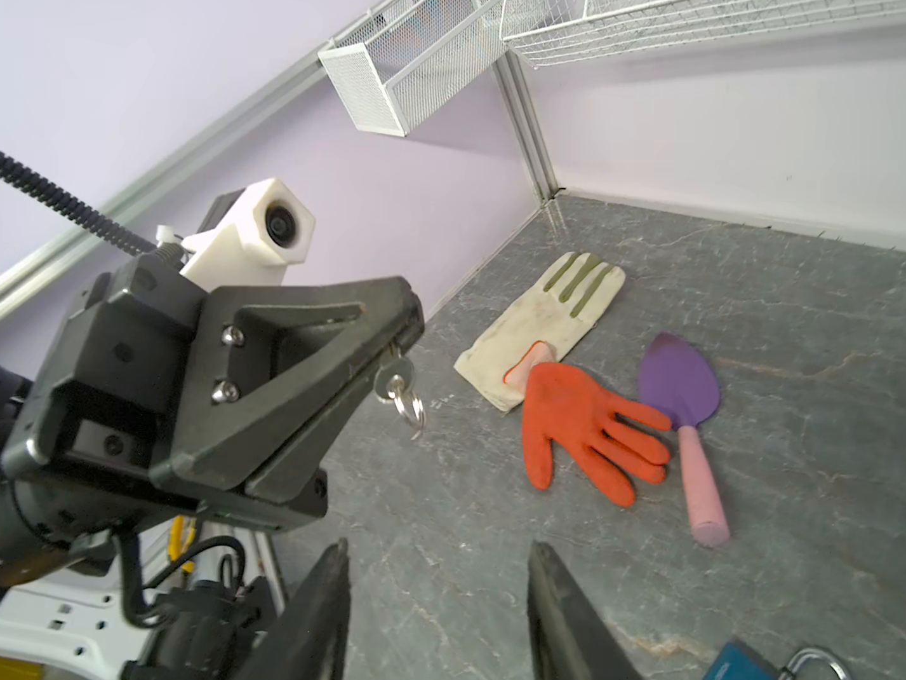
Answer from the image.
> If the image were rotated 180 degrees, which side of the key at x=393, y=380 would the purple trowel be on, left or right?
left
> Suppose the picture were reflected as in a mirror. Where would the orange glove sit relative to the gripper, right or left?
left
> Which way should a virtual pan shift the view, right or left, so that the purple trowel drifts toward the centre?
right
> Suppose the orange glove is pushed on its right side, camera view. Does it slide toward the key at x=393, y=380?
yes
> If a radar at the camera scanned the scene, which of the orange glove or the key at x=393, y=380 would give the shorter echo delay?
the key
